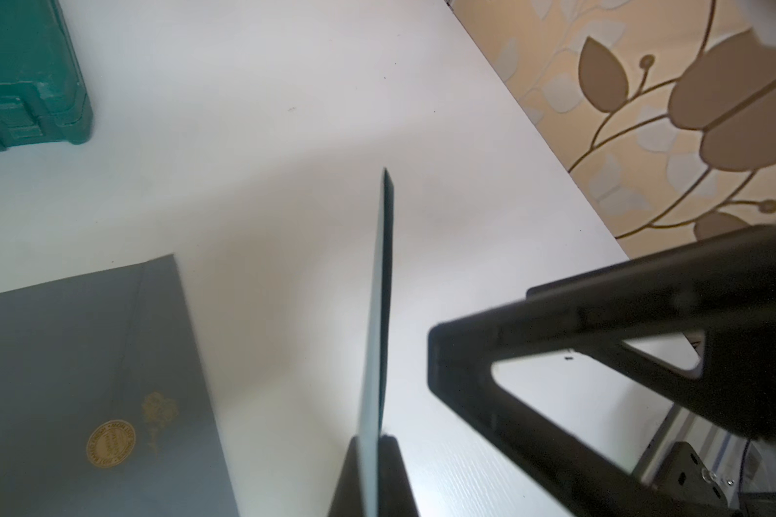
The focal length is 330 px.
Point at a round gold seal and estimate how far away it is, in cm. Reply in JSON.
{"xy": [112, 438], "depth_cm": 20.5}
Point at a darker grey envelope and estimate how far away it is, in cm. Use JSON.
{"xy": [89, 343], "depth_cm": 21.9}
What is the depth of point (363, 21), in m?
0.469
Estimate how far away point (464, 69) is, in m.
0.509
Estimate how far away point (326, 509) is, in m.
0.229
